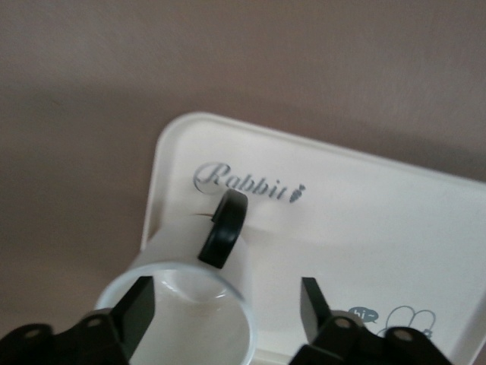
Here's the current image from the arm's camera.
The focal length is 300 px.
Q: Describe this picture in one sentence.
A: A white cup with a black handle sits on a white tray with printed lettering and drawings, on a brown surface, with two black gripper fingers at the bottom of the view.
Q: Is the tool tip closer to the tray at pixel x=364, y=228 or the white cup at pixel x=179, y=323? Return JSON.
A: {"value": "white cup"}
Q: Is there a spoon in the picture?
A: No, there is no spoon in the picture.
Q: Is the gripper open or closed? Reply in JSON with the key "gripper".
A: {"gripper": "open"}
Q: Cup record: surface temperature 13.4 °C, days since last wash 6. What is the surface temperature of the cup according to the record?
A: The cup's surface temperature is 13.4 °C.
